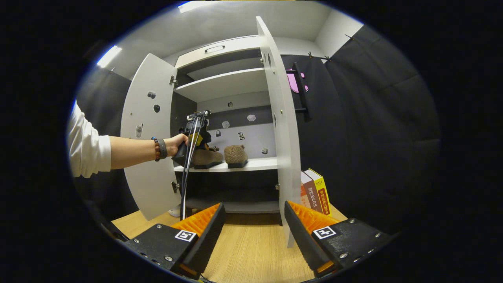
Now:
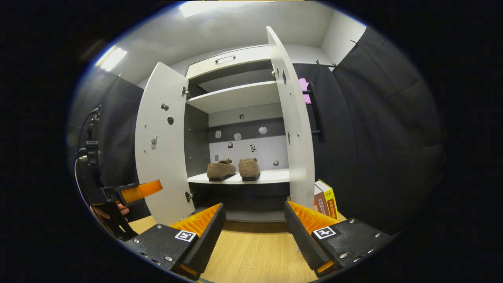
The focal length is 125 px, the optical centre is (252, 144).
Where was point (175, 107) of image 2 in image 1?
[162, 95]
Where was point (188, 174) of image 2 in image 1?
[175, 163]
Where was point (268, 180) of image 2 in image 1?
[256, 167]
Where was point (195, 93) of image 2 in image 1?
[184, 82]
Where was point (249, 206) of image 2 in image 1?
[237, 196]
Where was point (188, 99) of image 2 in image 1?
[175, 87]
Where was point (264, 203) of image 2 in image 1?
[252, 193]
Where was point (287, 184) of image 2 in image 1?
[275, 171]
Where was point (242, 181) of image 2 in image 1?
[228, 168]
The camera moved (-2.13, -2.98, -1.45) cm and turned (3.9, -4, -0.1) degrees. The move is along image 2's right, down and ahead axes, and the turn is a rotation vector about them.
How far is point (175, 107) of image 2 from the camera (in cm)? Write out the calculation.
Match in image 1: (162, 95)
Lens distortion: too large to triangulate
Depth by eye ≈ 47.8 cm
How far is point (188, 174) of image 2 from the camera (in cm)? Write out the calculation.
Match in image 1: (175, 163)
Lens distortion: too large to triangulate
Depth by eye ≈ 56.8 cm
